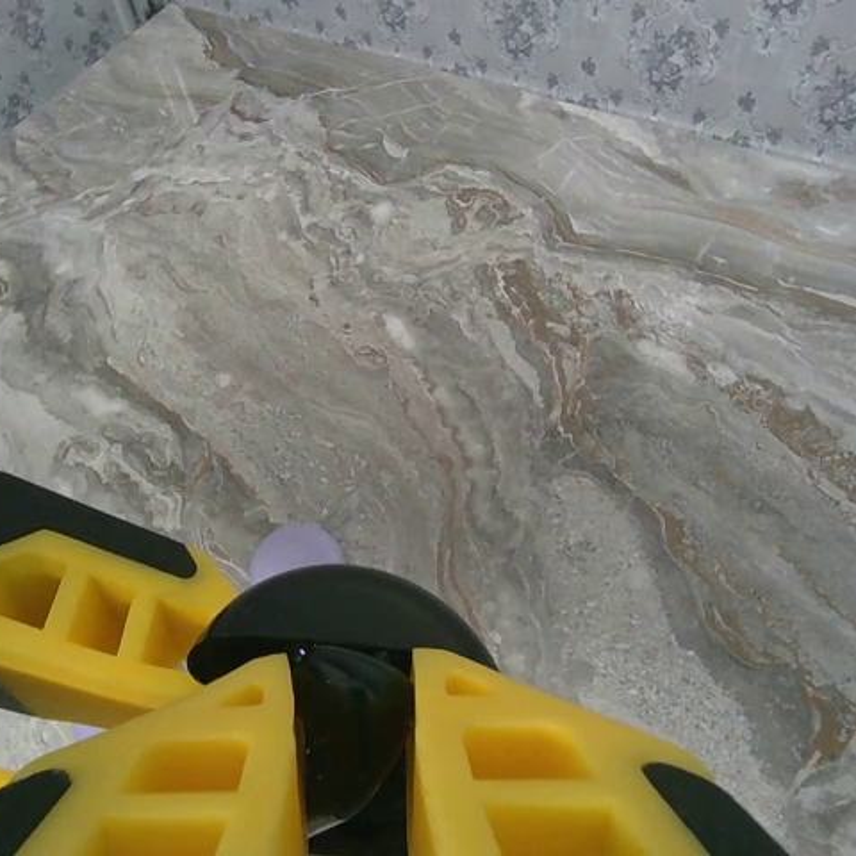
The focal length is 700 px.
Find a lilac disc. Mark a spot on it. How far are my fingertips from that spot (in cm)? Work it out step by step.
Where the fingertips would meet: at (354, 692), depth ≈ 9.3 cm
Lilac disc: at (295, 548), depth ≈ 35.1 cm
Ahead = object depth - fingertip depth = 35.1 - 9.3 = 25.8 cm
Right of the fingertips ≈ -2.7 cm
Down from the fingertips ≈ 2.5 cm
Distance = √(ahead² + right² + down²) = √(25.8² + (-2.7)² + 2.5²) = 26.1 cm
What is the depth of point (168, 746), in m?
0.071
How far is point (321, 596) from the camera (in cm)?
10.1
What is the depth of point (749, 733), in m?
0.297
